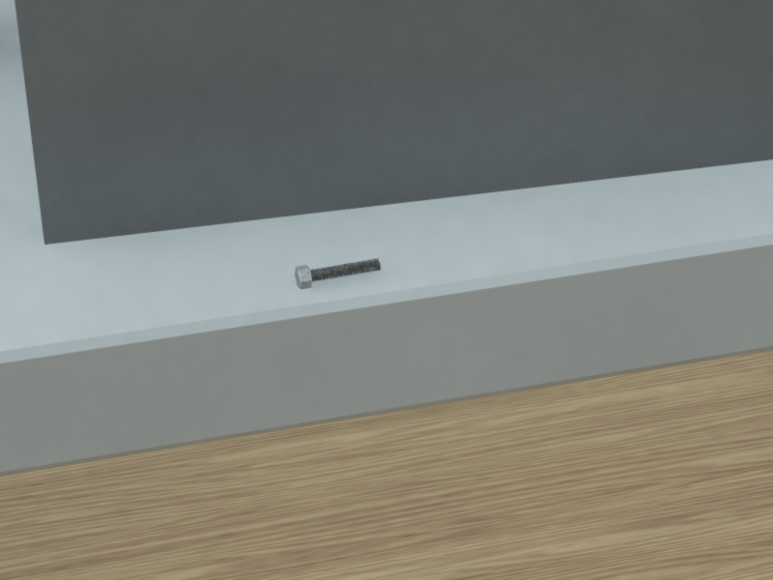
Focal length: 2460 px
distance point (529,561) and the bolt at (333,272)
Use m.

1.28 m.

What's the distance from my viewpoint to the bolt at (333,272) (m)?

0.56 m.

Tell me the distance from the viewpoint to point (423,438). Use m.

2.04 m.

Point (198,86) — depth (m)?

0.59 m.

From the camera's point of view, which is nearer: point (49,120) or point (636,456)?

Point (49,120).

